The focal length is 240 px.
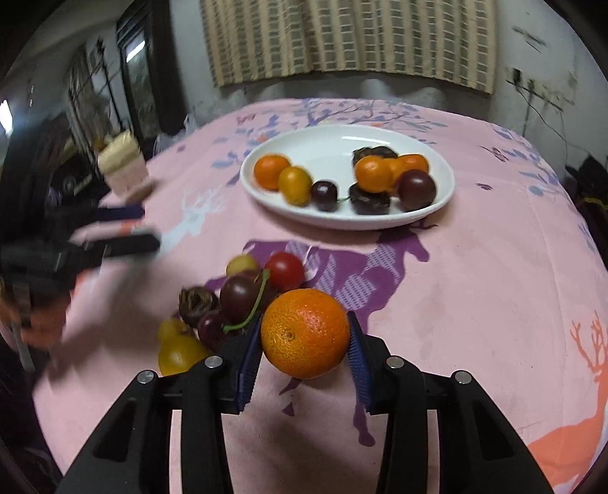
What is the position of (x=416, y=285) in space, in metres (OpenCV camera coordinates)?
(0.086, 0.029, 0.165)

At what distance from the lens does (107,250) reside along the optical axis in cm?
10.2

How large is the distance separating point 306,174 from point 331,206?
0.041 metres

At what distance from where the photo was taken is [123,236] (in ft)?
0.369

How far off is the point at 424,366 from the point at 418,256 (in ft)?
0.311

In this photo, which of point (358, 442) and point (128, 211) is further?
point (128, 211)

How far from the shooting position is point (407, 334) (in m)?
0.140

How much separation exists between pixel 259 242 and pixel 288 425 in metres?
0.157

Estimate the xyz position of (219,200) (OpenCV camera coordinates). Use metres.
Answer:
(-0.108, -0.061, 0.287)

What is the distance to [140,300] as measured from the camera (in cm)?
18.6

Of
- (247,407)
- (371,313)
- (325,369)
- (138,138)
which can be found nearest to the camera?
(325,369)

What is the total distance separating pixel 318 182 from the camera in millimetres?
222

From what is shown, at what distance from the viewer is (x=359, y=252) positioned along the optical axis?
19.6 centimetres

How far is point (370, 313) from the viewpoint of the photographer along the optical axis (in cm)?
15.5

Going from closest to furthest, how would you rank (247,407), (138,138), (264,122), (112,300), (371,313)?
(247,407) → (371,313) → (112,300) → (264,122) → (138,138)

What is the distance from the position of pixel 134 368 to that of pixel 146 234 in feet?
0.373

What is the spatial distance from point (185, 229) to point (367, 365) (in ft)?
0.824

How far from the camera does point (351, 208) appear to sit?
231mm

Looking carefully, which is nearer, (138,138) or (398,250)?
(398,250)

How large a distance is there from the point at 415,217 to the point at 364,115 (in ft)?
1.325

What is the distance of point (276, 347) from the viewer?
0.307ft

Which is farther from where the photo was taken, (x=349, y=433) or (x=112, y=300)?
(x=112, y=300)

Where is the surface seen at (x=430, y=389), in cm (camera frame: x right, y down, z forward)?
(4.5, 5.0, 6.3)
